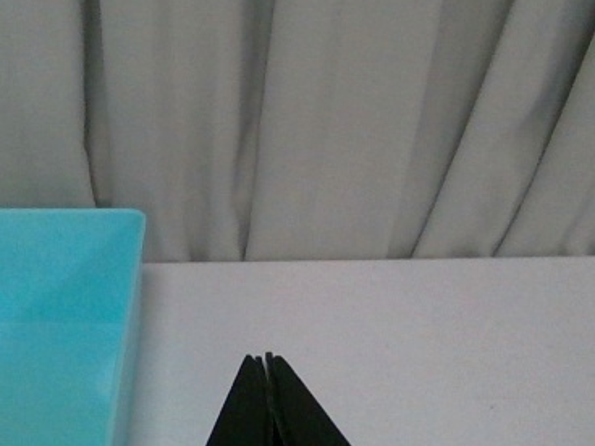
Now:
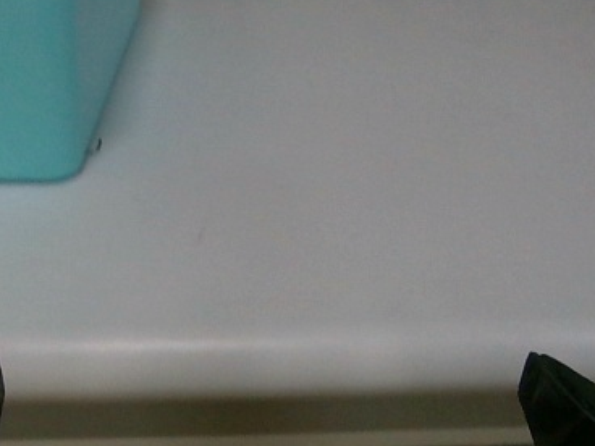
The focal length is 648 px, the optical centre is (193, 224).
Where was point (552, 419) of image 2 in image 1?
on the gripper
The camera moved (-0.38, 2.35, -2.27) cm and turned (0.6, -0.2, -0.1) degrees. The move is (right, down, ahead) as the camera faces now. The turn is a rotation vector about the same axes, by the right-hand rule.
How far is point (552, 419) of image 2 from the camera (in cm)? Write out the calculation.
Same point in image 1: it moves with the camera, so can't triangulate
Depth by eye ~ 9.3 cm
